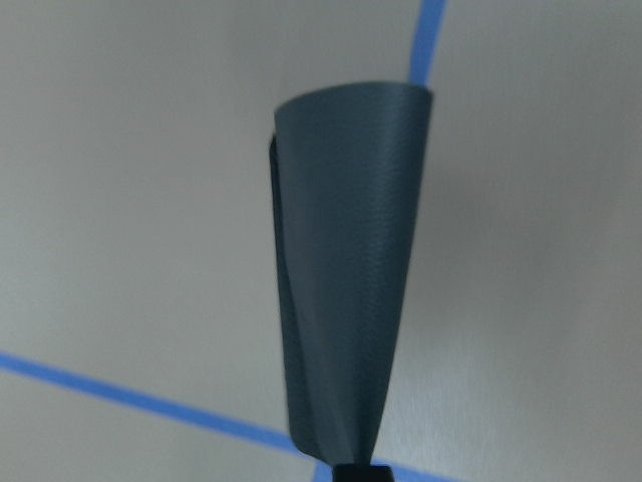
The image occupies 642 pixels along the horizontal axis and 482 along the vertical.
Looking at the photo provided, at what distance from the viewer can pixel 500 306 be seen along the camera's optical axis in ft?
0.727

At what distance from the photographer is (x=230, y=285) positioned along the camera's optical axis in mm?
239

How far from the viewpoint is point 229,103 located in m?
0.222

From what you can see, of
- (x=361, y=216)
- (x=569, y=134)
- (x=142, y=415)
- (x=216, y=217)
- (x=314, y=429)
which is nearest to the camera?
(x=361, y=216)

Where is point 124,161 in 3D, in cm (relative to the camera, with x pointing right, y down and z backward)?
(-10.0, -4.0, -23.5)

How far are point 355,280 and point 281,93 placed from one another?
11.6cm

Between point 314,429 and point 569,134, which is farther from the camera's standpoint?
point 569,134

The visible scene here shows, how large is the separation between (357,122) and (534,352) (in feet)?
0.506

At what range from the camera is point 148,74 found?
224 mm

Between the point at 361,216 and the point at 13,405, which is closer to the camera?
the point at 361,216

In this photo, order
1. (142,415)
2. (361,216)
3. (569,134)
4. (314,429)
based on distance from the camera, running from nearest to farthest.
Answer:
(361,216) → (314,429) → (569,134) → (142,415)

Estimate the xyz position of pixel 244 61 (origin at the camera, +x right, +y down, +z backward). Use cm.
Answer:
(-3.6, -8.3, -21.7)

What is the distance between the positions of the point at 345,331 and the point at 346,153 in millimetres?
54

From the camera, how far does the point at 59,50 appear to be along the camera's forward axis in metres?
0.229

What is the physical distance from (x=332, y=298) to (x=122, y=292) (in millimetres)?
154

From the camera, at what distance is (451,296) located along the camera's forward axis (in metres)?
0.224

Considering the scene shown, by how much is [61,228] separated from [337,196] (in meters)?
0.180

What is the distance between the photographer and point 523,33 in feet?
0.648

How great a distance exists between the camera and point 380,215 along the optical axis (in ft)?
0.448

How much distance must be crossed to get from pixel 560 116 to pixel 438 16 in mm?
69

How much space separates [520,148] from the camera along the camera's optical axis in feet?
0.678

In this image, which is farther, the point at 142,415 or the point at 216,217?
the point at 142,415

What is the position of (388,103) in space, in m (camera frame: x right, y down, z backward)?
(0.020, -0.041, -0.140)
